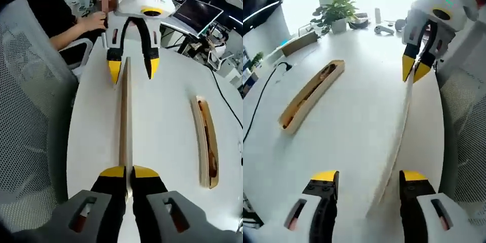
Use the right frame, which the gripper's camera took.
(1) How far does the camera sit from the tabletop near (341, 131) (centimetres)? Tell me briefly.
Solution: 17.8 centimetres or so.
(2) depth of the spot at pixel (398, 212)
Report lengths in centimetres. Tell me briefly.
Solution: Roughly 10.3 centimetres.
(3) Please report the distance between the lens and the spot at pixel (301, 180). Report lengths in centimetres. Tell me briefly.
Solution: 13.8 centimetres.
